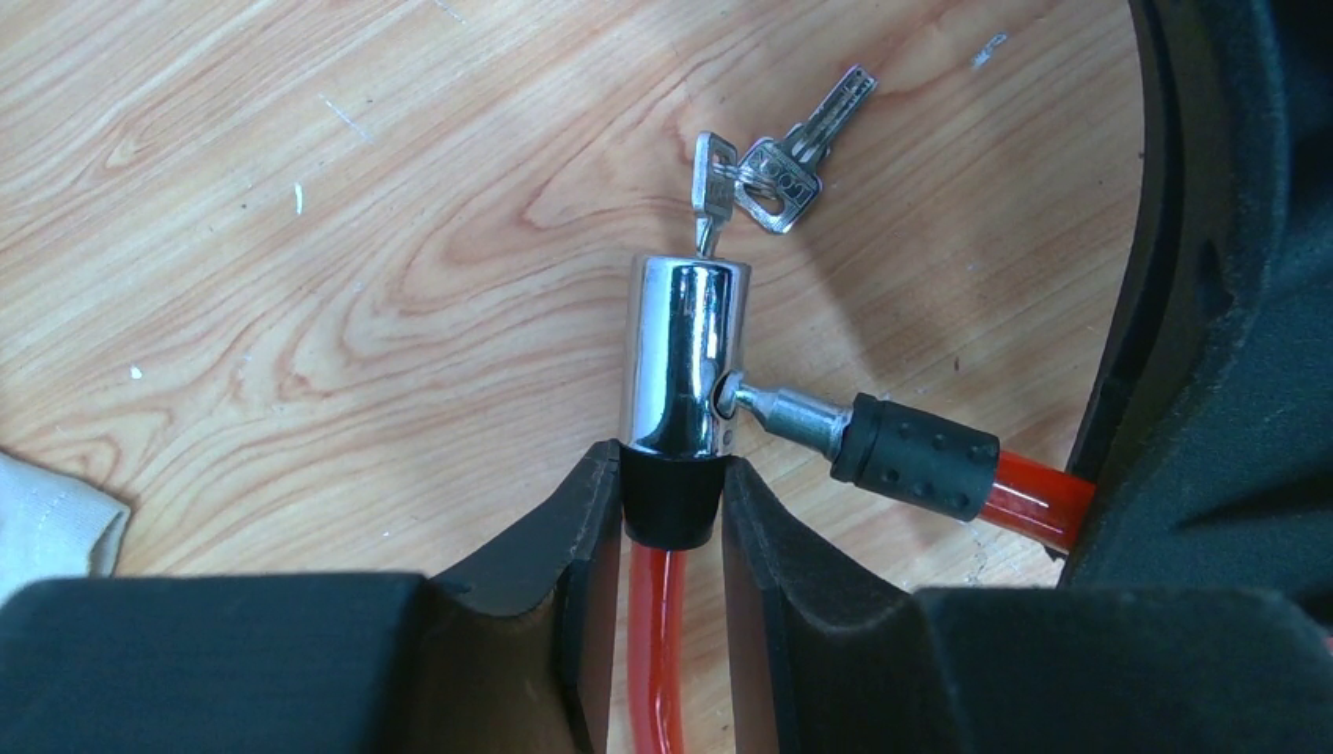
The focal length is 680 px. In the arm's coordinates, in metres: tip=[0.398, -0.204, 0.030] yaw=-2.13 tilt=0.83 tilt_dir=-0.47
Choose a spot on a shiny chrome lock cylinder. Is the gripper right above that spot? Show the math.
Shiny chrome lock cylinder: pixel (686, 354)
Where the gripper would land: (675, 468)
Gap right in the image ≈ 0.004 m
Gap up in the image ≈ 0.025 m
Image right, in the arm's axes = (cos(yaw), sin(yaw)) = (cos(-2.13), sin(-2.13)) = (-0.531, -0.848)
Image up, in the arm's axes = (-sin(yaw), cos(yaw)) = (0.848, -0.531)
Move = gap right × image right + gap up × image up = 0.004 × (-0.531, -0.848) + 0.025 × (0.848, -0.531) = (0.019, -0.017) m
Goal = tip + move = (0.398, -0.204) + (0.019, -0.017) = (0.417, -0.221) m
Distance to move = √(0.019² + (-0.017)²) = 0.025 m
Lined up (within 0.02 m)? 0.025 ≥ 0.02, so no
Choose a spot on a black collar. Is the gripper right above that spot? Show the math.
Black collar: pixel (673, 500)
Where the gripper would land: (675, 468)
Gap right in the image ≈ 0.002 m
Gap up in the image ≈ -0.005 m
Image right, in the arm's axes = (cos(yaw), sin(yaw)) = (cos(-2.13), sin(-2.13)) = (-0.531, -0.848)
Image up, in the arm's axes = (-sin(yaw), cos(yaw)) = (0.848, -0.531)
Move = gap right × image right + gap up × image up = 0.002 × (-0.531, -0.848) + (-0.005) × (0.848, -0.531) = (-0.005, 0.001) m
Goal = tip + move = (0.398, -0.204) + (-0.005, 0.001) = (0.393, -0.203) m
Distance to move = √((-0.005)² + 0.001²) = 0.005 m
Lined up (within 0.02 m)? 0.005 < 0.02, so yes
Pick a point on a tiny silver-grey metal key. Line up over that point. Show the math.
Tiny silver-grey metal key: pixel (712, 170)
Where the gripper would land: (675, 468)
Gap right in the image ≈ 0.008 m
Gap up in the image ≈ 0.065 m
Image right, in the arm's axes = (cos(yaw), sin(yaw)) = (cos(-2.13), sin(-2.13)) = (-0.531, -0.848)
Image up, in the arm's axes = (-sin(yaw), cos(yaw)) = (0.848, -0.531)
Move = gap right × image right + gap up × image up = 0.008 × (-0.531, -0.848) + 0.065 × (0.848, -0.531) = (0.051, -0.041) m
Goal = tip + move = (0.398, -0.204) + (0.051, -0.041) = (0.449, -0.245) m
Distance to move = √(0.051² + (-0.041)²) = 0.065 m
Lined up already (within 0.02 m)? 0.065 ≥ 0.02, so no
